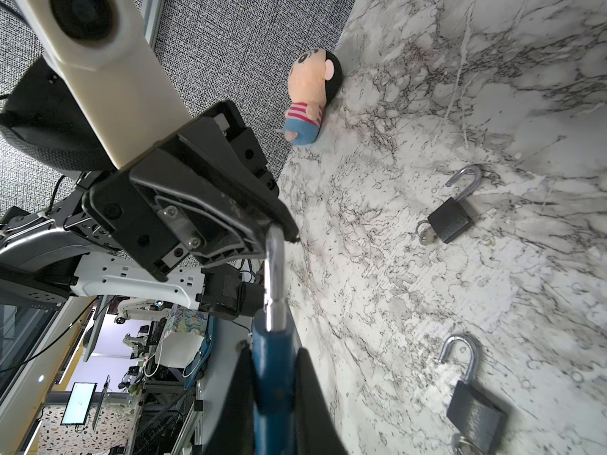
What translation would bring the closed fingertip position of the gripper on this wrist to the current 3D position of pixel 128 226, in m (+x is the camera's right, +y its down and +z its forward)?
(-0.083, -0.048, 0.031)

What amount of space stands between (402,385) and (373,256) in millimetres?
129

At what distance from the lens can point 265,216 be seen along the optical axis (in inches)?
3.89

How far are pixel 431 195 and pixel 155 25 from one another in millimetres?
625

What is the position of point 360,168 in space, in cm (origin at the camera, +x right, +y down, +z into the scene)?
(8.5, -8.5, 39.3)

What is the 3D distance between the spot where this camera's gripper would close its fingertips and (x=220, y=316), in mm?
413

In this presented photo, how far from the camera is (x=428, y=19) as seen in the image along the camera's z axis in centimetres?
34.9

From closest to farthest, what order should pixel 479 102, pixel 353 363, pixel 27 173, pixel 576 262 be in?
pixel 576 262 → pixel 479 102 → pixel 353 363 → pixel 27 173

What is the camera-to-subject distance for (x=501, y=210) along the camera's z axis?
0.732 ft

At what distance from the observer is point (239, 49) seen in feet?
1.922

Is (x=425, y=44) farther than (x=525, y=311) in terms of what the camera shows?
Yes

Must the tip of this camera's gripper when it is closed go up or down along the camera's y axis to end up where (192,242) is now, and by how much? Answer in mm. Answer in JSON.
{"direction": "up", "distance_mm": 40}

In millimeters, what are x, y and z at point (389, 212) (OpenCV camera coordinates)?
(103, -17, 324)

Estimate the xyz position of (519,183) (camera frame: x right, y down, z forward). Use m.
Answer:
(0.170, -0.033, 0.217)

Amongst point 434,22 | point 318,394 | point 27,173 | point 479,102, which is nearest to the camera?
point 318,394

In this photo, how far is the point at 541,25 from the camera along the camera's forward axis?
23.3cm

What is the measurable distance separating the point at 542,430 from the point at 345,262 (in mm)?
226

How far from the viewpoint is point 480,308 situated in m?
0.219

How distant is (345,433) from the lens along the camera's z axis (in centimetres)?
29.9

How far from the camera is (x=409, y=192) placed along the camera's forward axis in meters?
0.306

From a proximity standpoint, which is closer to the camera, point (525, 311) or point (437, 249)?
point (525, 311)

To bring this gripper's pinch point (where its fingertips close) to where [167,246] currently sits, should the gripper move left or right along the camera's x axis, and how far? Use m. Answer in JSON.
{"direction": "left", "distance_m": 0.070}

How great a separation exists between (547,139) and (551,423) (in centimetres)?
18.1

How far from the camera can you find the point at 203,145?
11.4 centimetres

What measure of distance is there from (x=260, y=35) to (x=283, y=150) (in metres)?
0.266

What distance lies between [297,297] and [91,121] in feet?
1.286
